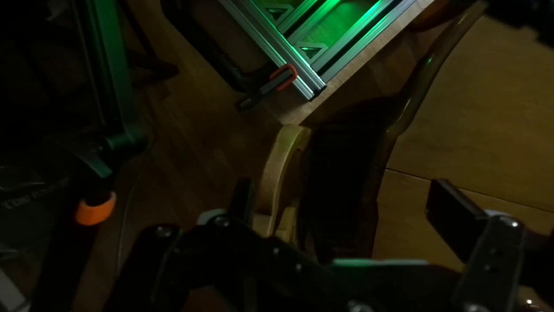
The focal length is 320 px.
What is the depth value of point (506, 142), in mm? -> Approximately 518 millimeters
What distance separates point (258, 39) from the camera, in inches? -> Approximately 19.2 inches
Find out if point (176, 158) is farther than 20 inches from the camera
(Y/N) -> Y
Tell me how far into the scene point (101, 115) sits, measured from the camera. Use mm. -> Approximately 222 millimeters
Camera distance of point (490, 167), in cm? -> Approximately 52.6 centimeters
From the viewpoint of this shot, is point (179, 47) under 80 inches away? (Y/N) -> Y
